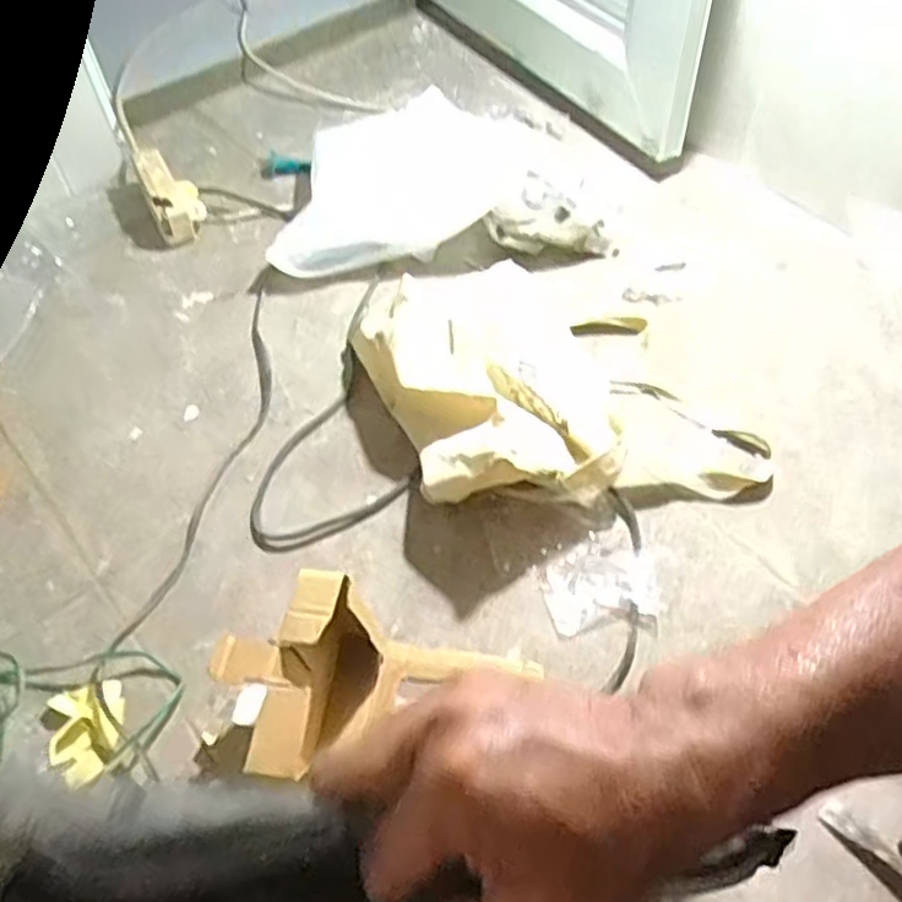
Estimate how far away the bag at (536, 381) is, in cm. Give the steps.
Opposite edges: (353, 335), (770, 479)
Physical size ≈ 47.5 cm
Apparent size = √((770 − 353)² + (479 − 335)²) = 441 px
Focal length ≈ 820 px
Distance = focal length × physical size ÷ apparent size = 820 × 47.5 ÷ 441 = 88.3 cm
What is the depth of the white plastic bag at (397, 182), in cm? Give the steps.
Opposite edges: (267, 250), (527, 145)
Physical size ≈ 38.6 cm
Apparent size = √((527 − 267)² + (250 − 145)²) = 280 px
Distance = focal length × physical size ÷ apparent size = 820 × 38.6 ÷ 280 = 113.0 cm
